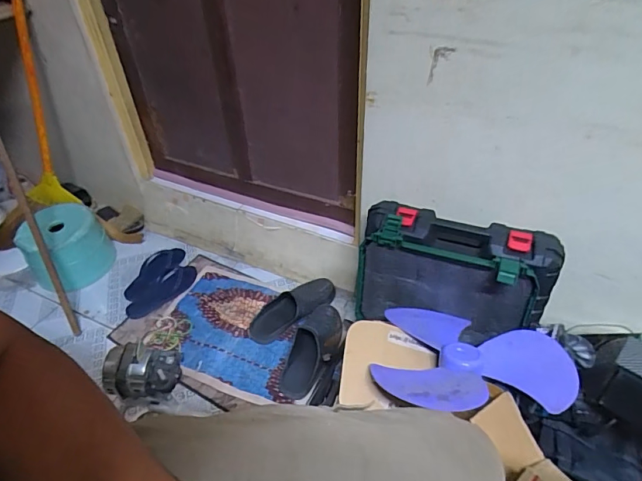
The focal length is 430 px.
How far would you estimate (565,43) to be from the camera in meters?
0.696

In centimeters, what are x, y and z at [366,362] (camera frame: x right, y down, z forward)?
(8.4, 22.7, 79.4)

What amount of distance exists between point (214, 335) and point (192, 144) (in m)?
0.606

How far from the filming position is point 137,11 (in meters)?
1.106

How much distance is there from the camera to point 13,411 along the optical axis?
0.317m

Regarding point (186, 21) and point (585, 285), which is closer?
point (585, 285)

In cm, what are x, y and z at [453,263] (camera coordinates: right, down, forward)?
(27.7, 4.9, 89.8)

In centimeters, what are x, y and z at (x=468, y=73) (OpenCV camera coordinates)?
(26.8, -30.4, 78.3)

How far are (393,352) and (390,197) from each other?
415 mm

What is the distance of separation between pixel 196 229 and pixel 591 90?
1.168 meters

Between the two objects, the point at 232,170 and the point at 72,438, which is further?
the point at 232,170

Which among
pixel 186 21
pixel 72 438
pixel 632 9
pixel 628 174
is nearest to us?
pixel 72 438

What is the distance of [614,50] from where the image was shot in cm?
66.9

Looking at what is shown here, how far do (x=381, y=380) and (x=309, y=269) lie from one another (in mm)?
639

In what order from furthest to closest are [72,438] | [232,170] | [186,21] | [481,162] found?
[232,170] → [186,21] → [481,162] → [72,438]

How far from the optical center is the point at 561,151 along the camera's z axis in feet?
2.670

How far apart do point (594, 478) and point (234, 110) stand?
115.9cm

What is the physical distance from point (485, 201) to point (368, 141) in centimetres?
29.9

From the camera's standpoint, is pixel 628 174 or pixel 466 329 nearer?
pixel 628 174

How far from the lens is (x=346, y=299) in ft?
4.214

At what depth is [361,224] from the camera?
1.155m

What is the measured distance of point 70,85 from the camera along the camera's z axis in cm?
127.0

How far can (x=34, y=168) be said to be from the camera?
1416mm
